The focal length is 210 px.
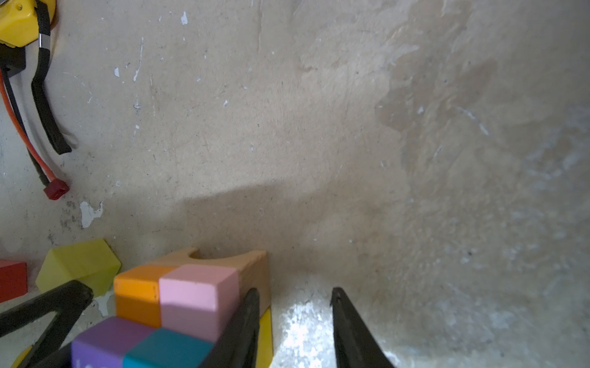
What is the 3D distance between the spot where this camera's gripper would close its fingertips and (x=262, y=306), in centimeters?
2.5

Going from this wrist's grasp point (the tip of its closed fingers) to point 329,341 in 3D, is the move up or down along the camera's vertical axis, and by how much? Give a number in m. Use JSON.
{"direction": "down", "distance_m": 0.028}

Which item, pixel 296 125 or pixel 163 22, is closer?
pixel 296 125

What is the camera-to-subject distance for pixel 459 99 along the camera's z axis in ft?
0.299

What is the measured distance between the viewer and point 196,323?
0.262 ft

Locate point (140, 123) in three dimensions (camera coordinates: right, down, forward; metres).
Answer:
(-0.114, -0.041, 0.154)

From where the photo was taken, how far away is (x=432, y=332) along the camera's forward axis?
0.094 m

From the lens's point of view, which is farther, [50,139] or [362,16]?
[50,139]

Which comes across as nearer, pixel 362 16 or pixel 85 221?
pixel 362 16

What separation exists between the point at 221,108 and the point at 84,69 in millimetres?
146

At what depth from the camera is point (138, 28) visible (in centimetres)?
15.5

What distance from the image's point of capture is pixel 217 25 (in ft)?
0.433

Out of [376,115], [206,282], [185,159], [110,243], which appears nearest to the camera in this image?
[206,282]

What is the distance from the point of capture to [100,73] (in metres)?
0.168

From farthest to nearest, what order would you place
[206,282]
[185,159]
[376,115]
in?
[185,159], [376,115], [206,282]

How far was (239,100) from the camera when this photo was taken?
126 mm

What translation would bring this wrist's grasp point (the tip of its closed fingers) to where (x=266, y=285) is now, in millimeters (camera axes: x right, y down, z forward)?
(-14, 4, 22)

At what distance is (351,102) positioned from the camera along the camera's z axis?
0.346 feet

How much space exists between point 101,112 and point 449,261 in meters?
0.253

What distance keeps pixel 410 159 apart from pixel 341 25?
73mm

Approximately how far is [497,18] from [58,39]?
31.9 centimetres

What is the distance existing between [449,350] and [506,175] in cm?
7.5

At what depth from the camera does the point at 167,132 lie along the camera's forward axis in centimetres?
14.5

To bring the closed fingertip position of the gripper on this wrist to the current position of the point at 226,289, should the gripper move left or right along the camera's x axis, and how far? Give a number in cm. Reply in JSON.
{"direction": "left", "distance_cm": 2.6}

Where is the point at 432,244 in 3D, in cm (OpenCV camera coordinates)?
(6.3, 2.6, 9.4)

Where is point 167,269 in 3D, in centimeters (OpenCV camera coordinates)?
(-6.1, 3.9, 9.9)
